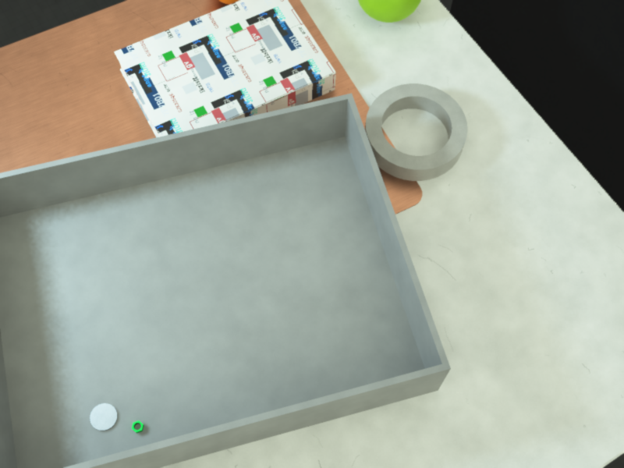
Between the book at x=226, y=67 and the coin at x=103, y=416, the one lying at greater depth is the book.
From the viewpoint of this photo, the spot at pixel x=527, y=120 is 91.8 cm away.
The spot at pixel x=251, y=465 appears at a camera distance of 75.4 cm.
In this image, the depth of the spot at pixel x=30, y=251 is roughly 83.9 cm.
The spot at pixel x=85, y=182 has a depth from the camera of 84.0 cm.
A straight line from the book at x=226, y=67 to the spot at pixel x=448, y=65 would be 25.7 cm long.
